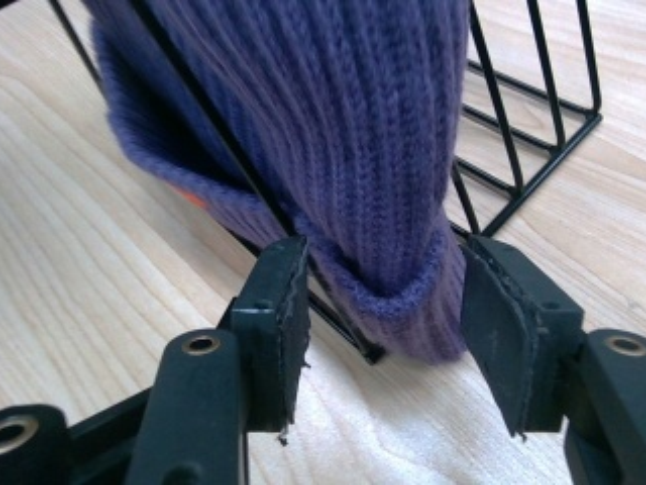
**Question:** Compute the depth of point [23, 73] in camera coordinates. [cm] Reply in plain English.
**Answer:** Approximately 31.6cm.

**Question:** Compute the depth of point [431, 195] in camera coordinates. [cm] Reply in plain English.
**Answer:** Approximately 7.9cm.

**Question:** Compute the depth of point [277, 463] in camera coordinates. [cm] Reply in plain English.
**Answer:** Approximately 14.6cm.

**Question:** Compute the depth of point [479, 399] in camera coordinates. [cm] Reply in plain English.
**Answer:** Approximately 14.4cm.

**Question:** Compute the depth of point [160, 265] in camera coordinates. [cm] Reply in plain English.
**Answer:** Approximately 20.1cm.

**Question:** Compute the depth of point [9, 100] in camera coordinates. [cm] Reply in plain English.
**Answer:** Approximately 30.1cm.

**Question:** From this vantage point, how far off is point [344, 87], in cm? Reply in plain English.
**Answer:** That's 6.7cm.

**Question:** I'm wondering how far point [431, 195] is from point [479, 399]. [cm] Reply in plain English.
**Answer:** roughly 9.5cm

